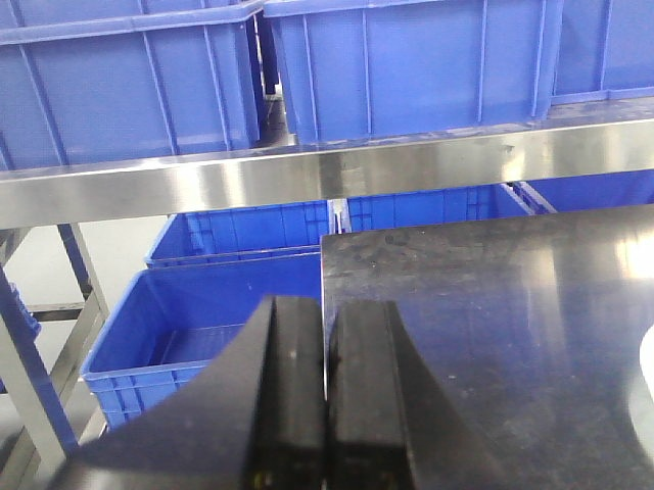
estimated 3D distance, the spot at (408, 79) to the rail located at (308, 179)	6.6 in.
